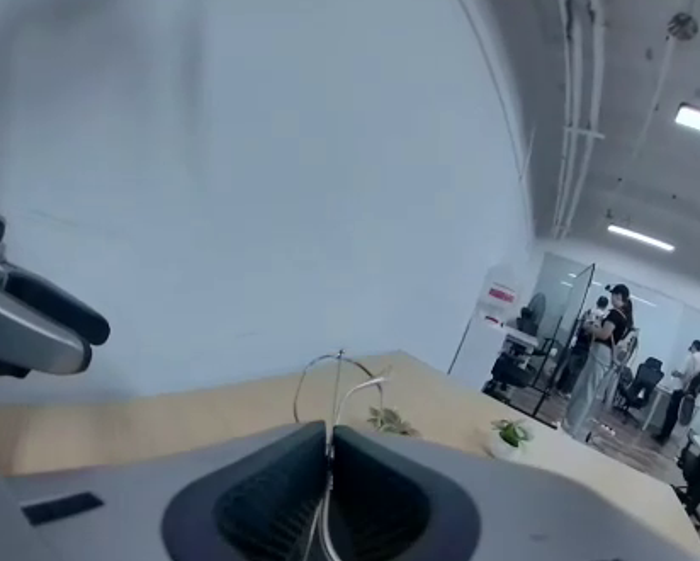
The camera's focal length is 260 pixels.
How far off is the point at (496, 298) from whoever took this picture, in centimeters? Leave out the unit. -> 189.6
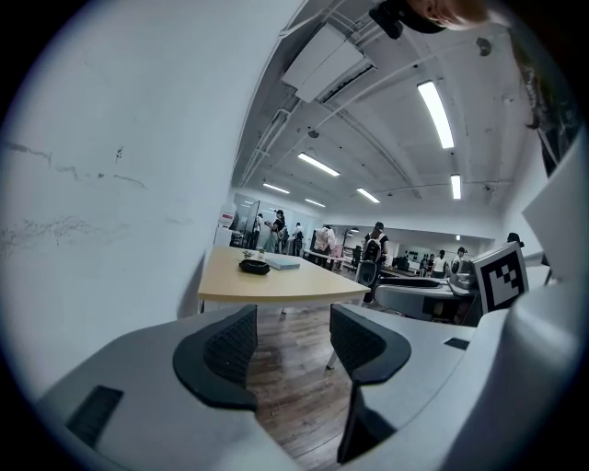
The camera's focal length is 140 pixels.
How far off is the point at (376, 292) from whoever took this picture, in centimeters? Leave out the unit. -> 15.9
